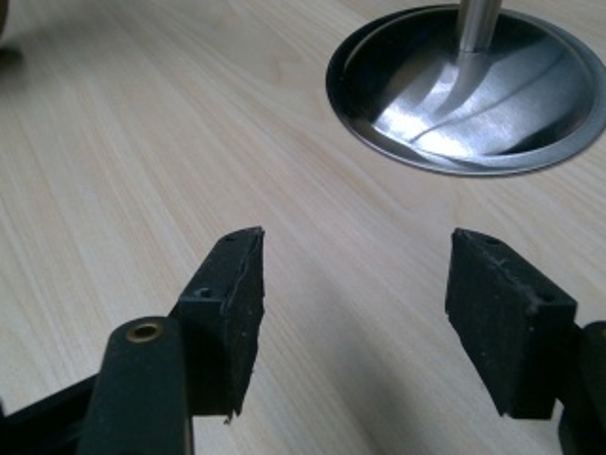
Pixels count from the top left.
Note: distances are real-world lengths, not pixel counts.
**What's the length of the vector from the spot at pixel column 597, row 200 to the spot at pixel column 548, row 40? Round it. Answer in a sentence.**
The segment joining the spot at pixel column 597, row 200 and the spot at pixel column 548, row 40 has a length of 11 cm.

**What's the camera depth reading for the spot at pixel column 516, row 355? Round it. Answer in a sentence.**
The spot at pixel column 516, row 355 is at a depth of 7 cm.

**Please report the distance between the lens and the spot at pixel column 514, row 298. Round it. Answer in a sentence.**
The estimated depth of the spot at pixel column 514, row 298 from the camera is 7 cm.

